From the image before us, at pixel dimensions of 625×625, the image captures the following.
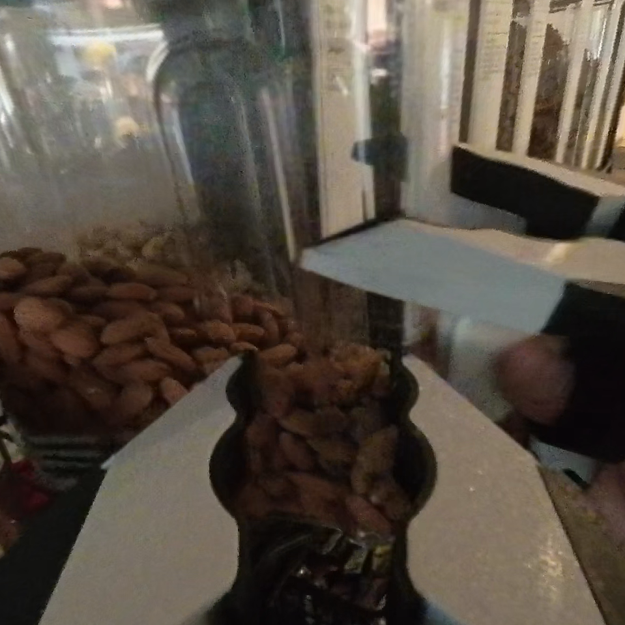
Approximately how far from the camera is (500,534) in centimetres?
7.3

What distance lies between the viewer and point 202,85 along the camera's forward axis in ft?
0.48

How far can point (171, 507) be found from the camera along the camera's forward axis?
0.263 feet

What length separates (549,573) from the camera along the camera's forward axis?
66mm

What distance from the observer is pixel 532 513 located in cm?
7.7

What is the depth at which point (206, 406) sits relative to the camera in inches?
4.25

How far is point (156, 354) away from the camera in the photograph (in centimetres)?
15.7

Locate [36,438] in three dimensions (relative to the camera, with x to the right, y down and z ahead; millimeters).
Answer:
(-86, 42, 160)

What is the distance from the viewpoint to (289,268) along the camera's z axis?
6.31 inches

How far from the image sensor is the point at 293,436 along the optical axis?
14.4cm
